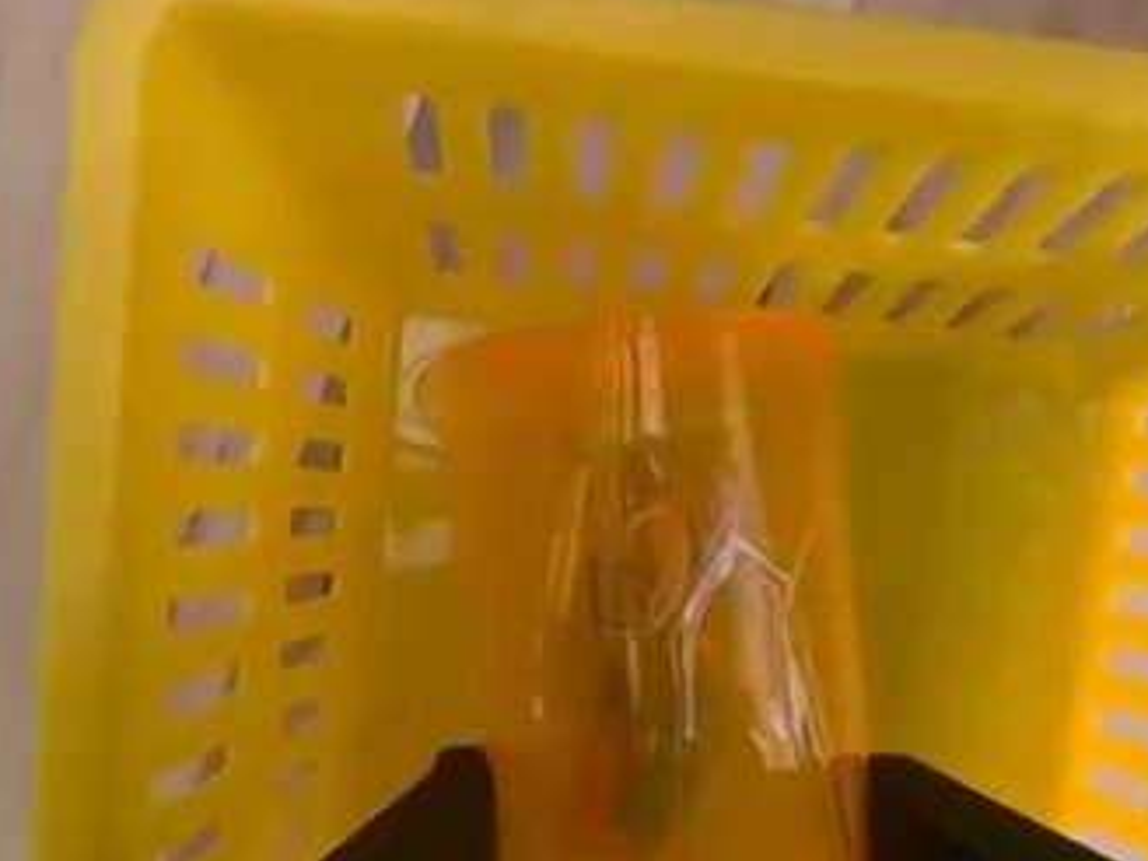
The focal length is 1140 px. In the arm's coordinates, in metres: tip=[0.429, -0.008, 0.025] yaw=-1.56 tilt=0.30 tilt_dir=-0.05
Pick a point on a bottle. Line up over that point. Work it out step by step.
Bottle: pixel (673, 726)
Spot straight below the gripper: (701, 794)
Offset right in the image ~ -0.004 m
Offset up in the image ~ 0.008 m
Image right, in the arm's axes = (cos(yaw), sin(yaw)) = (cos(-1.56), sin(-1.56)) = (0.011, -1.000)
Image up, in the arm's axes = (-sin(yaw), cos(yaw)) = (1.000, 0.011)
Move = offset right * image right + offset up * image up = -0.004 * (0.011, -1.000) + 0.008 * (1.000, 0.011) = (0.008, 0.004) m
Goal = tip + move = (0.429, -0.008) + (0.008, 0.004) = (0.437, -0.004) m
Distance to move = sqrt(0.008**2 + 0.004**2) = 0.009 m
Already lined up (within 0.02 m)? 0.009 < 0.02, so yes
